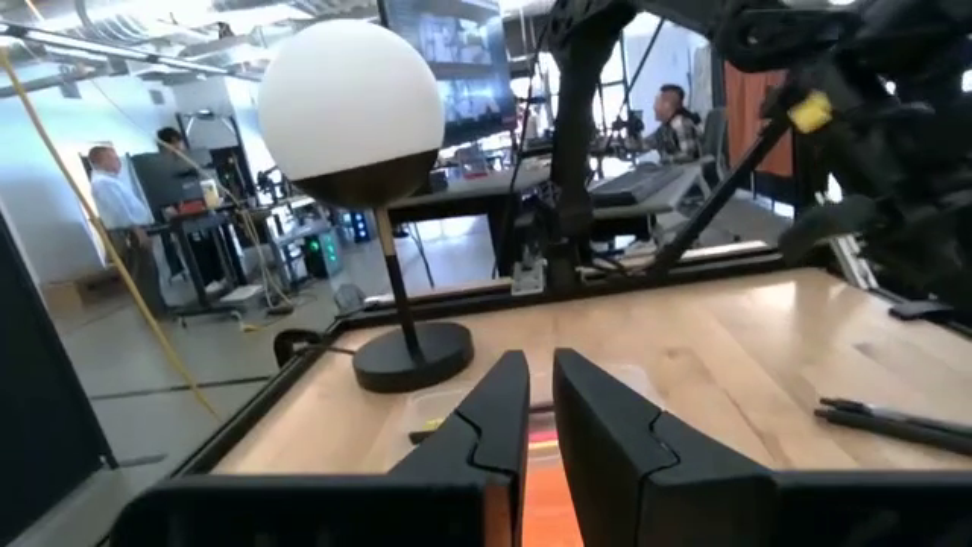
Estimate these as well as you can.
How close are the fingertips to the white globe lamp located at (353, 116), distance-wise?

44.4 cm.

